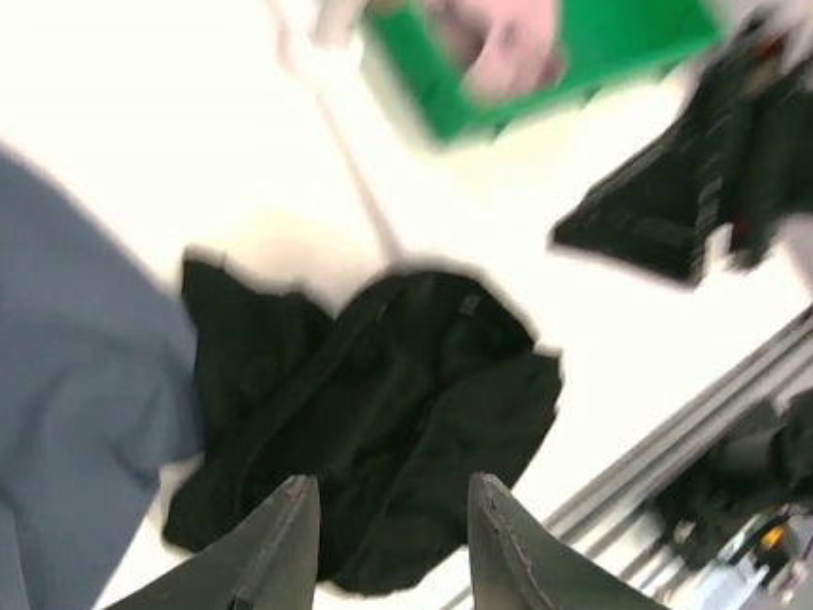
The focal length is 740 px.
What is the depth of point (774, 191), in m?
0.29
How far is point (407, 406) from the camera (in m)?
0.44
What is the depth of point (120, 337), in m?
0.40
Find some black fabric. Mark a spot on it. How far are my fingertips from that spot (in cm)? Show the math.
Where the fingertips would meet: at (390, 489), depth ≈ 14.9 cm
Black fabric: at (420, 391), depth ≈ 44.5 cm
Forward = object depth − fingertip depth = 44.5 − 14.9 = 29.6 cm
Right of the fingertips ≈ 2.0 cm
Down from the fingertips ≈ -2.0 cm
Total distance = √(forward² + right² + down²) = √(29.6² + 2.0² + (-2.0)²) = 29.7 cm
